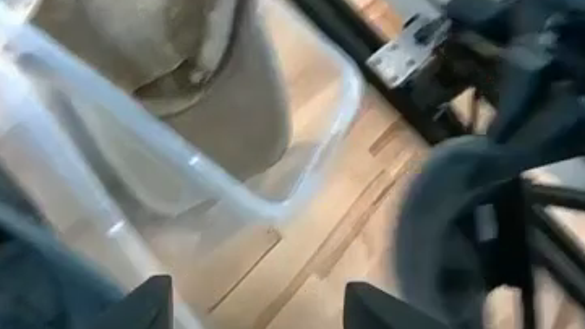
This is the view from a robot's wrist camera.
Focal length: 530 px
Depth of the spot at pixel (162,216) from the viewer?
46 cm
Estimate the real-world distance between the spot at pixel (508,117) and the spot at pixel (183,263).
27 cm
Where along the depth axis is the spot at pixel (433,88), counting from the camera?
69 cm
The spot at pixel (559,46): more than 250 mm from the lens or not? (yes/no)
yes
